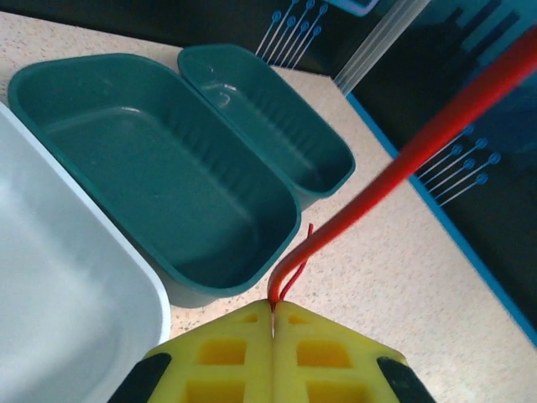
**What's the range from the camera to the white plastic tray near <85, 306>? Reply in plain English.**
The distance from the camera to the white plastic tray near <85, 306> comes out to 0.232 m.

**I want to know how far the teal tray near <169, 170> is from the camera. Reply in plain English.**
The teal tray near <169, 170> sits 0.346 m from the camera.

**What's the straight distance from the white plastic tray near <85, 306> over to the teal tray near <169, 170>? Reply in plain English.**
The distance separating the white plastic tray near <85, 306> and the teal tray near <169, 170> is roughly 0.160 m.

